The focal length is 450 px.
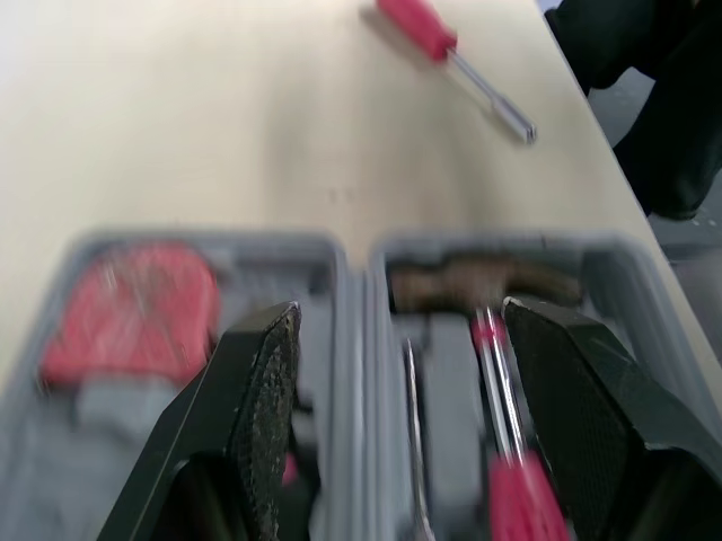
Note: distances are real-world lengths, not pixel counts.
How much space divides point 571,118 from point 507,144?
4.6 cm

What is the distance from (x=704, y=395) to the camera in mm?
151

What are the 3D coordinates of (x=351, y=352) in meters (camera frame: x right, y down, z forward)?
(-0.004, 0.028, 0.156)

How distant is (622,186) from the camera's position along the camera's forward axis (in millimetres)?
225

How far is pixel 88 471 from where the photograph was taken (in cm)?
14.0

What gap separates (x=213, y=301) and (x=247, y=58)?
0.602ft

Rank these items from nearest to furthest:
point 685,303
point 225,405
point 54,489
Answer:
point 225,405, point 54,489, point 685,303

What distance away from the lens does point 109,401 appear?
14.9cm

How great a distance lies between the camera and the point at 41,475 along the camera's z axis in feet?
0.457

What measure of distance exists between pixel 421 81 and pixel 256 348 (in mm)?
239

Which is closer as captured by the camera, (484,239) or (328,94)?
(484,239)

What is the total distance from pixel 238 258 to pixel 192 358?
4.6cm

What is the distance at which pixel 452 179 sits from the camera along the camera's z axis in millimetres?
226

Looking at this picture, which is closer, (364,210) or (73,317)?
(73,317)

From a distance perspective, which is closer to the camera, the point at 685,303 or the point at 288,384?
the point at 288,384

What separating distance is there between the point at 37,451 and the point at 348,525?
103mm

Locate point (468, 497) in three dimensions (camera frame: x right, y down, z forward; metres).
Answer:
(0.033, 0.070, 0.136)

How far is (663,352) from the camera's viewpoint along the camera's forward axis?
163mm

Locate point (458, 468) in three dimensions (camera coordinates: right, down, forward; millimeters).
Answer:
(30, 62, 140)

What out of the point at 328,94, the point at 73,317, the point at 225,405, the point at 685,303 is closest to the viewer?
the point at 225,405

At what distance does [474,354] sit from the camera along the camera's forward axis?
16.1 centimetres

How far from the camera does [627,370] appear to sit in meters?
0.066

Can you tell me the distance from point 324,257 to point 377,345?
4.4 centimetres
